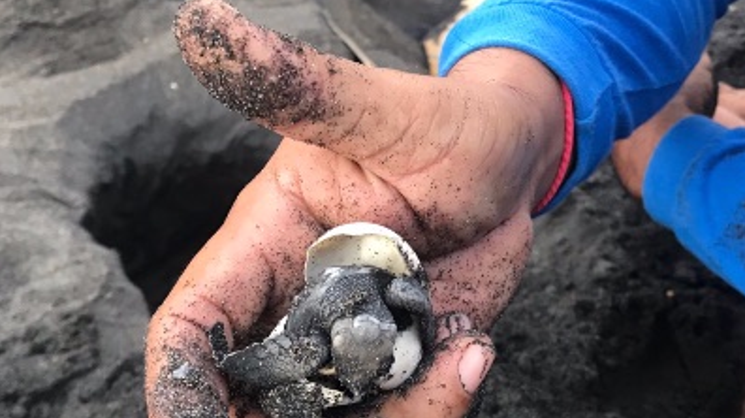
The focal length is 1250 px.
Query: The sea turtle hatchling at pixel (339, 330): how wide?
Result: Approximately 1.6 in.
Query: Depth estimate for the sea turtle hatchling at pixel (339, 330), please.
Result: I'd say 14.1 in.
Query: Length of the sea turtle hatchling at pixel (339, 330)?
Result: Probably 2.5 in.
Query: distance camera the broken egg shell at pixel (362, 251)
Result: 15.3 in from the camera.
